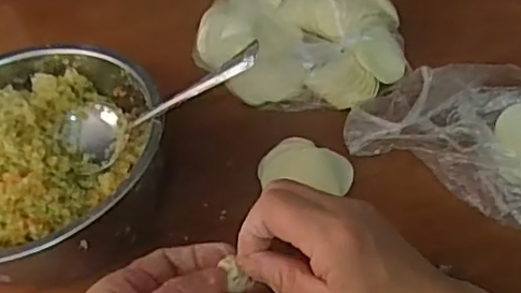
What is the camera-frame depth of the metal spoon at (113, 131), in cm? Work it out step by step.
Opposite edges: (67, 150), (257, 42)
Real size across the view ≈ 13.7 cm
Size in the image = √((257 − 67)² + (150 − 42)²) = 219 px
Focal length ≈ 620 px
Depth = focal length × real size ÷ size in the image = 620 × 13.7 ÷ 219 = 38.8 cm
